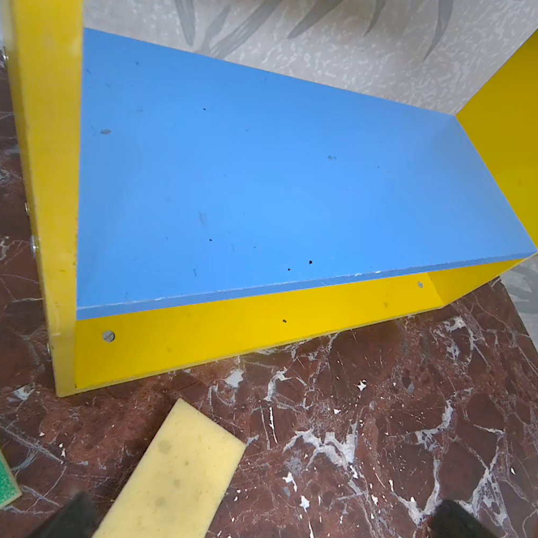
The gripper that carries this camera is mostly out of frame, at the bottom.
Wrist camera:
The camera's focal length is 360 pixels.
The side offset from the fingertips to the pale yellow sponge at pixel (168, 500) works out to 6.6 cm to the left.
To be level with the pale yellow sponge at pixel (168, 500), the gripper must still advance 11.9 cm.
